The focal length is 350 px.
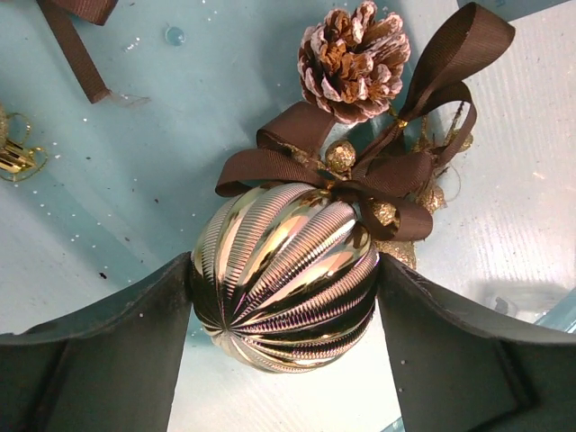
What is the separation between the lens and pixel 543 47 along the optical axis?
19.5 cm

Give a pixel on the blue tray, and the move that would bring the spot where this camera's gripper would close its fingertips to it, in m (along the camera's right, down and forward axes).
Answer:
[136, 180], offset (-0.068, -0.035, 0.008)

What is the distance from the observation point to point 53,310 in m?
0.167

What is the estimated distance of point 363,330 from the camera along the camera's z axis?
0.422 feet

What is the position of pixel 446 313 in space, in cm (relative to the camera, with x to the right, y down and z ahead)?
(3.7, 2.3, 8.4)

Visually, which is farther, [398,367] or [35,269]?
[35,269]

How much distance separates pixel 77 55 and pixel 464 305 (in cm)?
15.9

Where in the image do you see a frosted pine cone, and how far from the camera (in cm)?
[353, 58], 13.4 cm

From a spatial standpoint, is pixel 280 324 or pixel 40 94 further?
pixel 40 94

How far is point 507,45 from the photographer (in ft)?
0.443

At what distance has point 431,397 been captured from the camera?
0.090 m

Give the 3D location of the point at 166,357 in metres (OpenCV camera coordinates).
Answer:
(-0.039, 0.043, 0.109)

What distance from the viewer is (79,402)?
66 mm

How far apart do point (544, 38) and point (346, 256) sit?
0.182 meters

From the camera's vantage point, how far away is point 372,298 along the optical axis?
0.426 ft

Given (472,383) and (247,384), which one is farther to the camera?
(247,384)

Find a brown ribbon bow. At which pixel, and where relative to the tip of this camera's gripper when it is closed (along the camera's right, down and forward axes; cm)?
(396,172), offset (5.0, -3.9, 1.1)

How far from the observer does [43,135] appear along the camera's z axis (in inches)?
5.57

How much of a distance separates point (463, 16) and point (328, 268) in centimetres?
10.9

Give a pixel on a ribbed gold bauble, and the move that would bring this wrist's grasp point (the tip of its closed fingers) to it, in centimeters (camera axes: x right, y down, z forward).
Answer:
[283, 298], offset (0.0, 0.7, -4.0)

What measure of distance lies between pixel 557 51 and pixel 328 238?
0.625 feet
